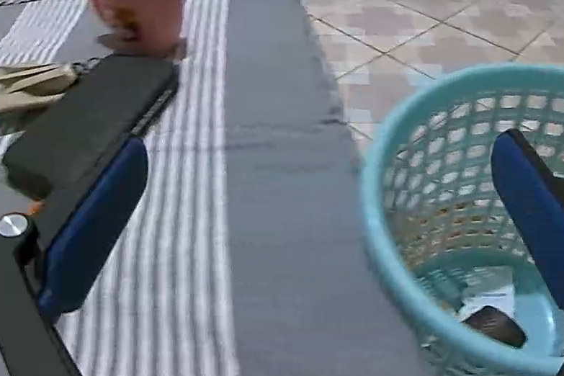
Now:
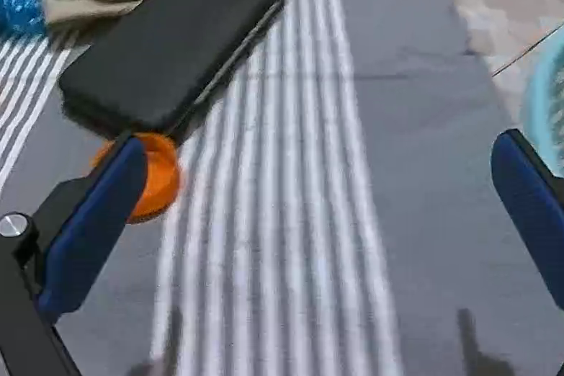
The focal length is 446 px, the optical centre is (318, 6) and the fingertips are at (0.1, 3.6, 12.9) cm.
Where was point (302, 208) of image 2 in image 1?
[172, 249]
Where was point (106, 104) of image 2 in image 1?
[37, 175]
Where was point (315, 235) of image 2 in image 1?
[180, 269]
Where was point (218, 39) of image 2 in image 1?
[119, 123]
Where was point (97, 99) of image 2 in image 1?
[31, 171]
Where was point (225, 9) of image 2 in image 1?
[127, 97]
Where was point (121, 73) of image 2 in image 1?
[48, 152]
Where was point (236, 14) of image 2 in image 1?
[135, 102]
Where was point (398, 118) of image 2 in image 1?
[254, 180]
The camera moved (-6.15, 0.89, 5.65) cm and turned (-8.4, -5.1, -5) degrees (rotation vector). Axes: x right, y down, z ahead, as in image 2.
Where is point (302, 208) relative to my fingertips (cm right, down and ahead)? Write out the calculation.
In image 1: (172, 249)
Lens distortion: too large to triangulate
Depth ≈ 17.0 cm
Right of the camera ≈ -0.7 cm
Down from the camera ≈ 8.3 cm
From the fingertips = (right, down, depth) - fingertips = (-0.7, 8.3, 17.0) - (0.1, 3.6, 12.9) = (-0.8, 4.7, 4.1) cm
If I closed now, would that point be between the fingertips? no
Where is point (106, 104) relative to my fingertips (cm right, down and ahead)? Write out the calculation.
In image 1: (37, 175)
Lens distortion: too large to triangulate
Depth ≈ 19.6 cm
Right of the camera ≈ -10.3 cm
Down from the camera ≈ 4.8 cm
From the fingertips = (right, down, depth) - fingertips = (-10.3, 4.8, 19.6) - (0.1, 3.6, 12.9) = (-10.4, 1.2, 6.7) cm
If I closed now, would that point be between the fingertips? no
